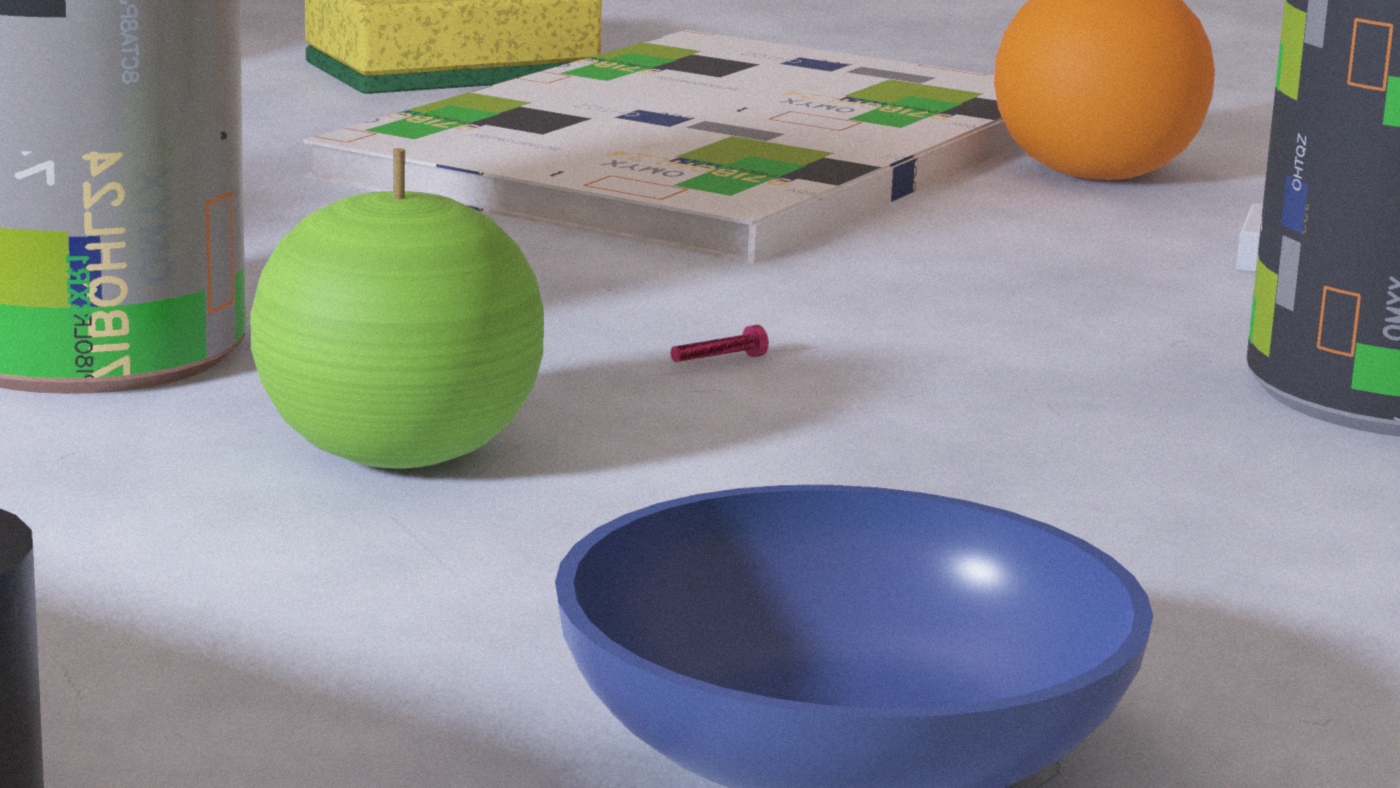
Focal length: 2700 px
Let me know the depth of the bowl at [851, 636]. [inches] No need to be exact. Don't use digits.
nineteen inches

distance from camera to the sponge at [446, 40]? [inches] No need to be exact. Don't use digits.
thirty-six inches

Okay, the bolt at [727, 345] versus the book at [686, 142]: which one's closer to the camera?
the bolt

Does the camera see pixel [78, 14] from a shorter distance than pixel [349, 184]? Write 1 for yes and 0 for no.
1

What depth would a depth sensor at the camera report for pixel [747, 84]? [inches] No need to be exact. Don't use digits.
thirty-five inches

